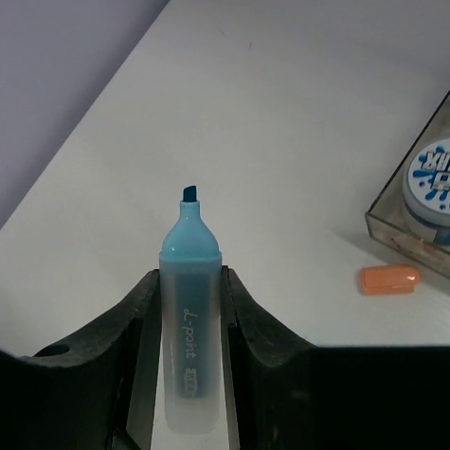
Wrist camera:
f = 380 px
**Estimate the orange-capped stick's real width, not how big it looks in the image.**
~0.024 metres

